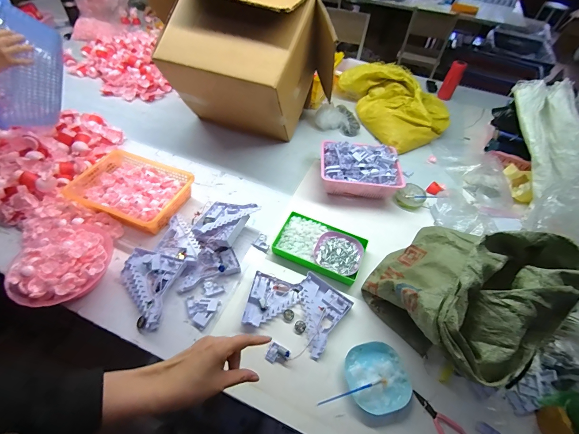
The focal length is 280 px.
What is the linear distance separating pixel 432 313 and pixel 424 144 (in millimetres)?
882

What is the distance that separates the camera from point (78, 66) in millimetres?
1437

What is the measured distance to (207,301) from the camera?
2.294ft

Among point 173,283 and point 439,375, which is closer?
point 439,375

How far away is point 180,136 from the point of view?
1.140 meters

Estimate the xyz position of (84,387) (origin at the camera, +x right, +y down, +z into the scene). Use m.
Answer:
(-0.233, 0.194, 0.323)

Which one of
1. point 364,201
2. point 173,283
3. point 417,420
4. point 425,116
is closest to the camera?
point 417,420

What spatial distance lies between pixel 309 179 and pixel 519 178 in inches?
30.22

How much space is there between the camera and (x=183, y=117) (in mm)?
1234

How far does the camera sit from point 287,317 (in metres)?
0.690

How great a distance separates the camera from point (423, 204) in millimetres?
971

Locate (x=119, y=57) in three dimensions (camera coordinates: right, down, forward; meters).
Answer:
(-0.833, -0.783, 1.392)

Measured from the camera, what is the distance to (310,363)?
632mm

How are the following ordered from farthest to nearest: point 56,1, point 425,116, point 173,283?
point 56,1, point 425,116, point 173,283

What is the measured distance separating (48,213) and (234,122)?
683 mm

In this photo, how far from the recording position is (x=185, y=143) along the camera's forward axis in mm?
1117

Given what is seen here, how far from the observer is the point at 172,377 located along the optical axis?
0.348 meters

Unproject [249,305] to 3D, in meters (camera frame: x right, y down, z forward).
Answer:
(-0.096, 0.216, 0.692)

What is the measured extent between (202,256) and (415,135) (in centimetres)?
91.9

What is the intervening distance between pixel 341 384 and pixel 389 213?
553mm

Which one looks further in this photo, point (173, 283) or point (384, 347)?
point (173, 283)

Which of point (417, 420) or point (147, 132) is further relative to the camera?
point (147, 132)

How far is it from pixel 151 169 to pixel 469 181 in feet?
3.602
